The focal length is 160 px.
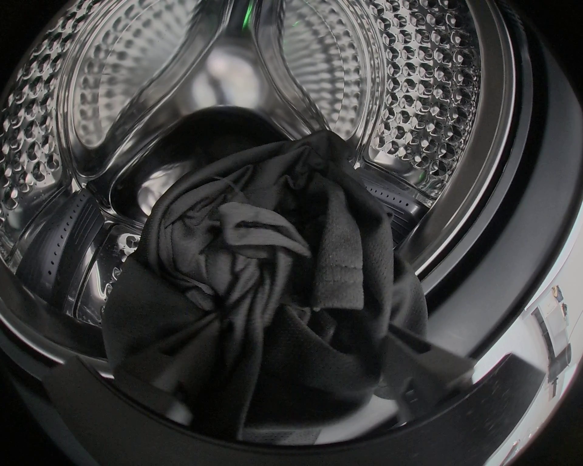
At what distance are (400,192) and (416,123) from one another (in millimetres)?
118

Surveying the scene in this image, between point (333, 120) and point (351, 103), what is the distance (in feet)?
0.20

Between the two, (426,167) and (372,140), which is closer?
(426,167)

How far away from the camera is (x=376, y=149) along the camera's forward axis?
0.25 metres

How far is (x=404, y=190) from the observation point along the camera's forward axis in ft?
0.68

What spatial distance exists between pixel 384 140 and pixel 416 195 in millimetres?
119

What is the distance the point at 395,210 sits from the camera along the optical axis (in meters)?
0.19

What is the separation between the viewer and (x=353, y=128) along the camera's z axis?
0.26 metres

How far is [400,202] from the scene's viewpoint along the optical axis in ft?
0.59

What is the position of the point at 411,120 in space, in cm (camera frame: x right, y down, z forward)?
(19.2, -17.9, 17.9)

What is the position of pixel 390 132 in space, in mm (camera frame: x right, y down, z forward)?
(174, -176, 217)

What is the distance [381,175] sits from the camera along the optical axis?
24.5cm

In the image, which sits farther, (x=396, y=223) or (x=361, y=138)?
(x=361, y=138)

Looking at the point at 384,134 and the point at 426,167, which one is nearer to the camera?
the point at 426,167

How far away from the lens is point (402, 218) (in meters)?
0.18

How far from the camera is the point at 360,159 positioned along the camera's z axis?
0.28 m

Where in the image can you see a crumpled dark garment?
(267, 273)

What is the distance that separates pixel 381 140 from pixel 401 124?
5.0 centimetres
